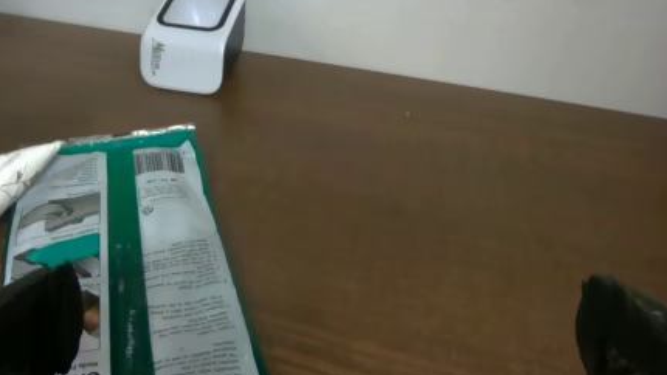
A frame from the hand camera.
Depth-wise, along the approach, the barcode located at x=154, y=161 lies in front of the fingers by eleven inches.
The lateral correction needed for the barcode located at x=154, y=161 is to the left.
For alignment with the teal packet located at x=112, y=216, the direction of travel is left.
